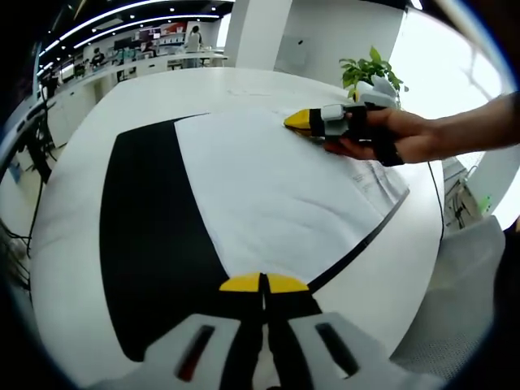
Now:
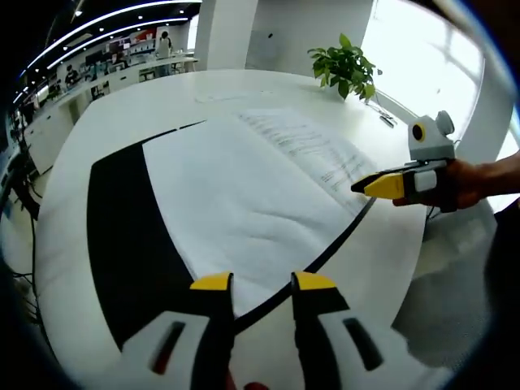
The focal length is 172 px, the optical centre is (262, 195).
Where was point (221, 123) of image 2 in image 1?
[256, 115]
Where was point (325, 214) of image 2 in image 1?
[357, 211]
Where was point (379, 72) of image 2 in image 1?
[406, 89]
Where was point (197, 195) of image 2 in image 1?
[232, 175]
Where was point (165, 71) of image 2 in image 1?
[193, 64]
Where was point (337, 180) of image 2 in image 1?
[367, 183]
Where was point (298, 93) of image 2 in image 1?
[327, 99]
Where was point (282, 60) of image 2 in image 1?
[310, 68]
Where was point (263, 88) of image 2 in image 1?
[294, 91]
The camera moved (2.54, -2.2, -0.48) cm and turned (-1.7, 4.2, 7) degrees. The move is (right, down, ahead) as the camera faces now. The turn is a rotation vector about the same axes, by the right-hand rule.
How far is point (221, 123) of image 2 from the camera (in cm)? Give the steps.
Same point in image 1: (256, 115)
Lens distortion: too large to triangulate
Estimated depth ≈ 29.8 cm
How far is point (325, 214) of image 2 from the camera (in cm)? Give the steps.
Same point in image 1: (357, 211)
Lens distortion: too large to triangulate
Estimated depth ≈ 19.2 cm
